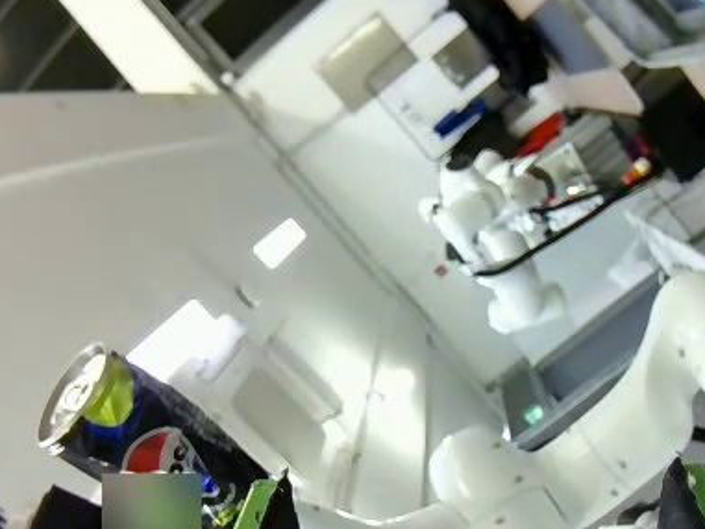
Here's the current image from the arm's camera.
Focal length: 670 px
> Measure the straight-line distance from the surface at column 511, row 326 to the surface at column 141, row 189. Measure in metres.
Approx. 2.40 metres
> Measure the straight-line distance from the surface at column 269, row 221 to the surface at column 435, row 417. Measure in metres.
Approx. 1.77 metres
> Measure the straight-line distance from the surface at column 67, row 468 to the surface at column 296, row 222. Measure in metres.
Approx. 3.42 metres
